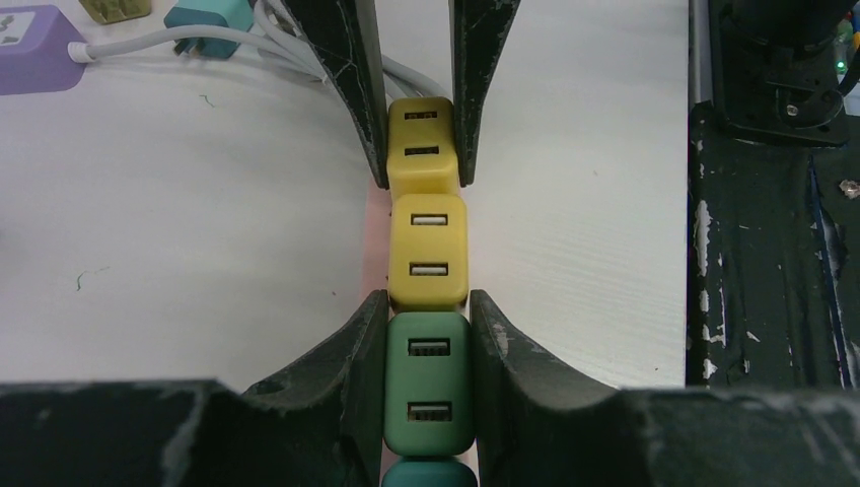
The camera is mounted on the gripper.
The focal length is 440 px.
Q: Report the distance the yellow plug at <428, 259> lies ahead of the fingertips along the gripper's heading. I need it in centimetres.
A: approx. 0.6 cm
